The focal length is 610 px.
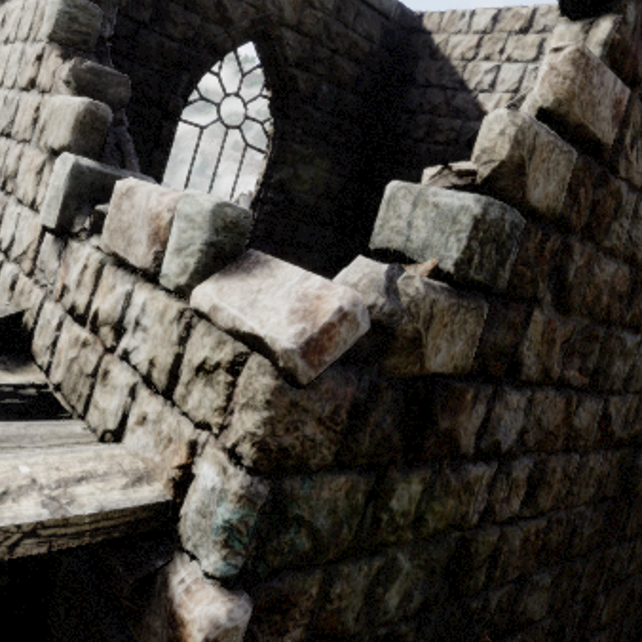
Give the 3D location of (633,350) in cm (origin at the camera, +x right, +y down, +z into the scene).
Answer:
(212, 18, 415)

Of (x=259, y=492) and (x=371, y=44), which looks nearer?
(x=259, y=492)

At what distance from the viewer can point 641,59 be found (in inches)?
121

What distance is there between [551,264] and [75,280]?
2.63 meters

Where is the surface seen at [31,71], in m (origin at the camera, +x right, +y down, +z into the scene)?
(-2.33, -2.01, 4.71)

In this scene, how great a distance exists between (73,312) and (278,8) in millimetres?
5959

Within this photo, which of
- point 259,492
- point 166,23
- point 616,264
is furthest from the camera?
point 166,23

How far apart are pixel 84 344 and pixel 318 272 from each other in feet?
21.4

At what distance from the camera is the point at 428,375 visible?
2629mm

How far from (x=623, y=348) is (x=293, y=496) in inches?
108

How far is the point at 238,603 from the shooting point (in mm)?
2271

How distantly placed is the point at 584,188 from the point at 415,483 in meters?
1.72

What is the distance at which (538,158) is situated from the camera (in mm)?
2626

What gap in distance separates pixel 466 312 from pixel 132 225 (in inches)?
65.5

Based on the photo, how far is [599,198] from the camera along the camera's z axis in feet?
10.6

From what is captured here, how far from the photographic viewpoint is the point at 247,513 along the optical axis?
2251mm

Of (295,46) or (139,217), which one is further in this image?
(295,46)

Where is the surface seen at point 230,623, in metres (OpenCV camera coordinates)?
(-0.31, 1.04, 2.24)

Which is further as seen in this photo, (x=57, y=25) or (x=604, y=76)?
(x=57, y=25)

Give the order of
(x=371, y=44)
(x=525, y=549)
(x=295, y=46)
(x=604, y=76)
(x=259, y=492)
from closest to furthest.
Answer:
(x=259, y=492), (x=604, y=76), (x=525, y=549), (x=295, y=46), (x=371, y=44)

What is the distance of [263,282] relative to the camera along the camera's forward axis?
2401 mm

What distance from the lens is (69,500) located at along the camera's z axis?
7.63 feet

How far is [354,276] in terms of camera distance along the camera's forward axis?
2413 millimetres
